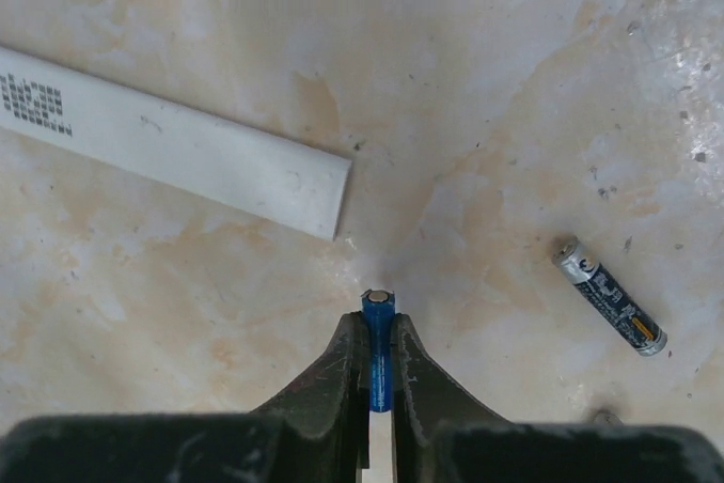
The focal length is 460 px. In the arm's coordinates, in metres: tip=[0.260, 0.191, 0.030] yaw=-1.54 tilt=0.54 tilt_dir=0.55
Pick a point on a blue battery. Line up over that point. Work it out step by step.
Blue battery: at (378, 299)
Going straight down, the gripper lands at: (394, 300)
Error right in the image ≈ 0.001 m
Error up in the image ≈ 0.011 m
Image right, in the arm's axes = (cos(yaw), sin(yaw)) = (cos(-1.54), sin(-1.54)) = (0.031, -1.000)
Image up, in the arm's axes = (-sin(yaw), cos(yaw)) = (1.000, 0.031)
Move = error right × image right + error up × image up = 0.001 × (0.031, -1.000) + 0.011 × (1.000, 0.031) = (0.011, -0.001) m
Target = tip + move = (0.260, 0.191) + (0.011, -0.001) = (0.271, 0.190) m
Distance to move = √(0.011² + (-0.001)²) = 0.011 m
Lined up already (within 0.02 m)? 0.011 < 0.02, so yes
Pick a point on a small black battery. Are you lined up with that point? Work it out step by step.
Small black battery: at (580, 266)
Going straight down, the gripper lands at: (394, 300)
Error right in the image ≈ 0.058 m
Error up in the image ≈ 0.023 m
Image right, in the arm's axes = (cos(yaw), sin(yaw)) = (cos(-1.54), sin(-1.54)) = (0.031, -1.000)
Image up, in the arm's axes = (-sin(yaw), cos(yaw)) = (1.000, 0.031)
Move = error right × image right + error up × image up = 0.058 × (0.031, -1.000) + 0.023 × (1.000, 0.031) = (0.025, -0.057) m
Target = tip + move = (0.260, 0.191) + (0.025, -0.057) = (0.285, 0.134) m
Distance to move = √(0.025² + (-0.057)²) = 0.062 m
Lined up (within 0.02 m)? 0.062 ≥ 0.02, so no
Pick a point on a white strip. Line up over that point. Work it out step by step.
White strip: at (195, 152)
Going straight down, the gripper lands at: (394, 300)
Error right in the image ≈ -0.068 m
Error up in the image ≈ 0.049 m
Image right, in the arm's axes = (cos(yaw), sin(yaw)) = (cos(-1.54), sin(-1.54)) = (0.031, -1.000)
Image up, in the arm's axes = (-sin(yaw), cos(yaw)) = (1.000, 0.031)
Move = error right × image right + error up × image up = -0.068 × (0.031, -1.000) + 0.049 × (1.000, 0.031) = (0.047, 0.070) m
Target = tip + move = (0.260, 0.191) + (0.047, 0.070) = (0.307, 0.261) m
Distance to move = √(0.047² + 0.070²) = 0.084 m
Lined up already (within 0.02 m)? 0.084 ≥ 0.02, so no
